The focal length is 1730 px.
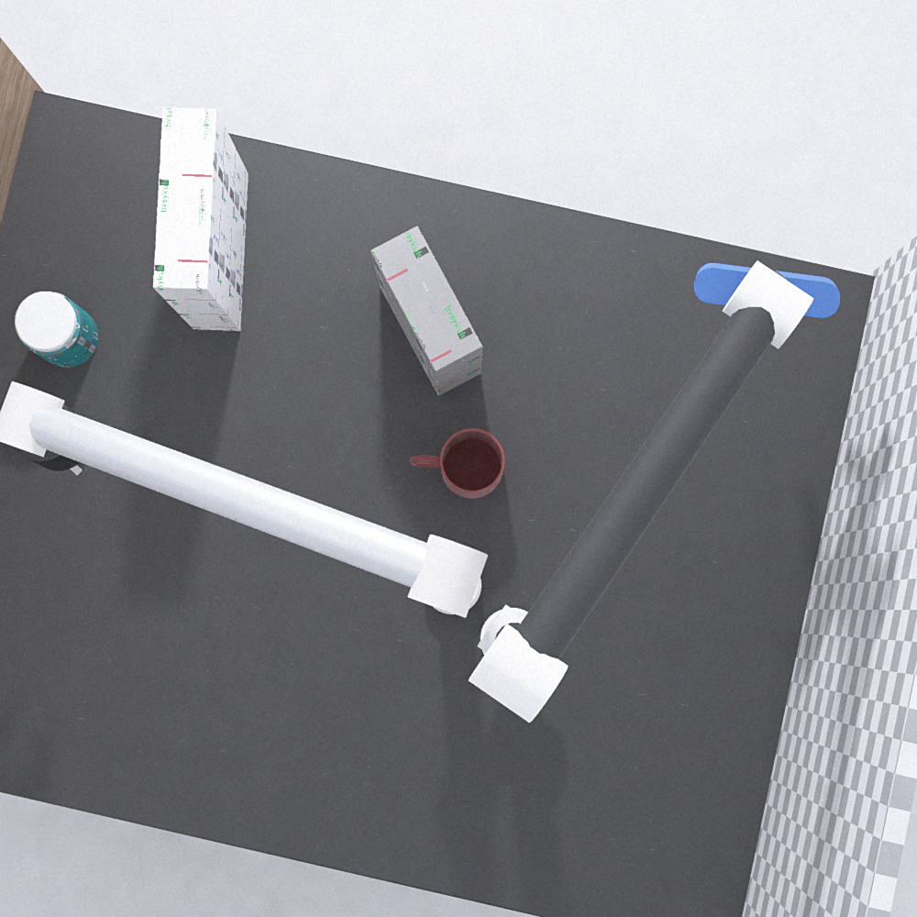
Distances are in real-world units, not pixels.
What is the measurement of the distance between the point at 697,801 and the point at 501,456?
19.06 inches

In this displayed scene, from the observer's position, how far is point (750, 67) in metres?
2.795

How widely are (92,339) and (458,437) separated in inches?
18.30

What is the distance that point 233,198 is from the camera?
6.686 feet

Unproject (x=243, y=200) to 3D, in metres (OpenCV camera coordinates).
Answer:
(-0.265, -0.318, 2.126)

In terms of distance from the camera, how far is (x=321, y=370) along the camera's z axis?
2.140m

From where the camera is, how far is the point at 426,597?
1.475m

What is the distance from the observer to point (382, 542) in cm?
150.5

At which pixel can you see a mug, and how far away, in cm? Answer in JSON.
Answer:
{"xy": [468, 463], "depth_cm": 212.6}

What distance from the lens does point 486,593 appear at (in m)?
2.116

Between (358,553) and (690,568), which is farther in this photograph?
(690,568)

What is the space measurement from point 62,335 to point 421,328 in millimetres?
433

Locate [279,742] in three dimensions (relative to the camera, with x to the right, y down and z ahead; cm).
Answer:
(-21.8, 34.6, 210.1)

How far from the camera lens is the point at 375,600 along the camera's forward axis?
2115 mm

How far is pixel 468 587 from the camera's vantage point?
148.3 centimetres

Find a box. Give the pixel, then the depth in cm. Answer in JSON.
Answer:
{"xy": [427, 311], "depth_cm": 192.1}

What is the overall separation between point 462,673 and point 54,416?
683mm

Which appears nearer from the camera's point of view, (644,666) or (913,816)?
(644,666)

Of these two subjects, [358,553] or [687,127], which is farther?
[687,127]
